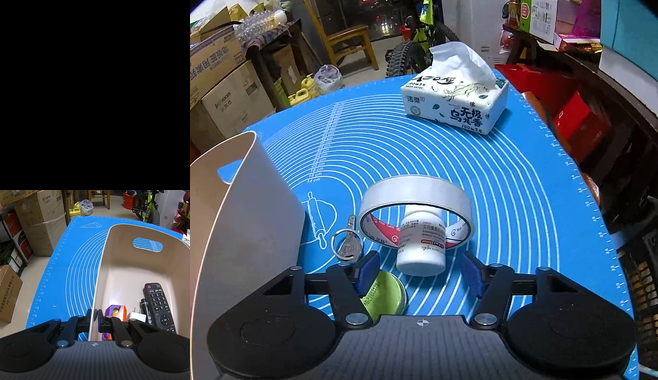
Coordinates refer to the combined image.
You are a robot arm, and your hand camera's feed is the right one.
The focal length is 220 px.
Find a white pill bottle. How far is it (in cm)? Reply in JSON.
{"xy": [421, 245], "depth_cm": 15.4}
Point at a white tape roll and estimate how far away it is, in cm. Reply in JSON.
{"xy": [415, 187], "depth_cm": 13.4}
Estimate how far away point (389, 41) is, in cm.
218.1
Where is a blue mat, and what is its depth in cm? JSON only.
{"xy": [511, 190], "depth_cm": 21.9}
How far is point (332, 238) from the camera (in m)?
0.209
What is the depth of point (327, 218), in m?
0.229
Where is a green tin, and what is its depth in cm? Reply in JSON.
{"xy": [385, 295], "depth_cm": 15.8}
